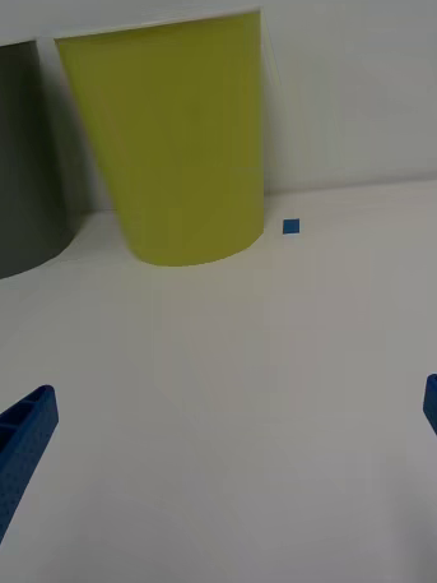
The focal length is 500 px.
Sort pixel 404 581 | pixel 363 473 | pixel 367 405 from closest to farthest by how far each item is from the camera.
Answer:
pixel 404 581, pixel 363 473, pixel 367 405

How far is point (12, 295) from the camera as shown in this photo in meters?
0.517

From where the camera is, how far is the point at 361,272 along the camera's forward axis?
453 millimetres

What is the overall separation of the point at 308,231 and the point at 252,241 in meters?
0.064

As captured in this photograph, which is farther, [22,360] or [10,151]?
[10,151]

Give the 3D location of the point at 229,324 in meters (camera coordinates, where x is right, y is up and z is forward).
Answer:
(0.010, -0.026, 0.414)

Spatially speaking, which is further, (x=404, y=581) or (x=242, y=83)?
(x=242, y=83)

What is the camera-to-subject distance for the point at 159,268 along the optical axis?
52.0 cm

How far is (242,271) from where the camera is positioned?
489mm

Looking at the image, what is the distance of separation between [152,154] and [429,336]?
0.280 m

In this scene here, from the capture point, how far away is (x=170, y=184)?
466mm

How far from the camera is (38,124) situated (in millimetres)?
517

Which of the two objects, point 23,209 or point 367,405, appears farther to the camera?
point 23,209

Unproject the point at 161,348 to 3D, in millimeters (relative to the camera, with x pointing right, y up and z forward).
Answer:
(-44, -44, 399)

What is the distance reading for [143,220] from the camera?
1.638 feet

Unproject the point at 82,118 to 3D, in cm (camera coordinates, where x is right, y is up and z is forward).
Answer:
(-13.1, 16.7, 47.4)

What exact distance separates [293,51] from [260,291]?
0.993 feet

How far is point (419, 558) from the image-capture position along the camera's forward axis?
0.232 metres

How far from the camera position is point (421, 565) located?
22.9cm

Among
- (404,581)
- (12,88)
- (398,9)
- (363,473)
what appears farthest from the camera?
(398,9)

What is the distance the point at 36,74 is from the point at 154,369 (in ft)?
1.121

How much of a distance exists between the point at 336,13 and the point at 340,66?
0.193 ft

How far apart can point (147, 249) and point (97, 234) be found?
12.8 centimetres
